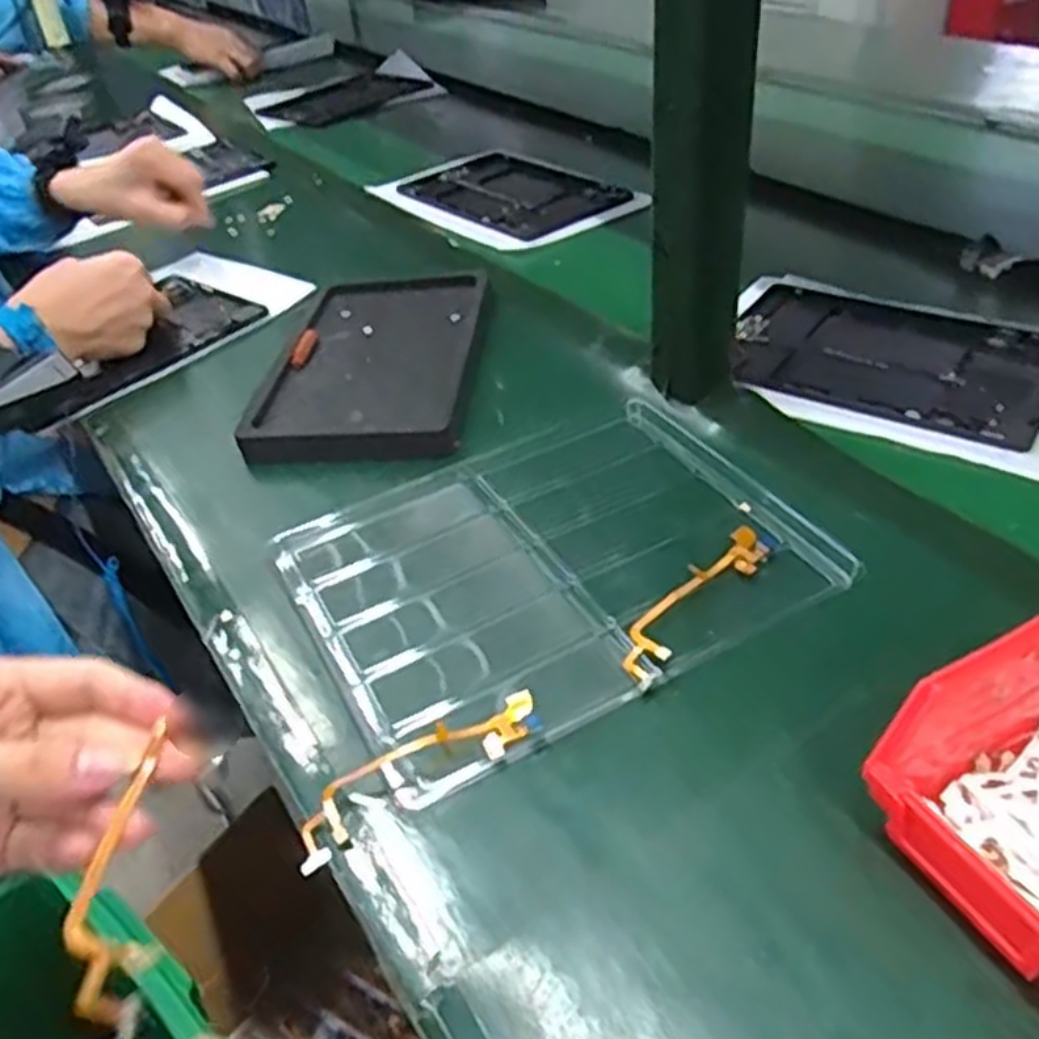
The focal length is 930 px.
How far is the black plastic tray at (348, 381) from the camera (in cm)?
74.0
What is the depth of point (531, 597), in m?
0.533
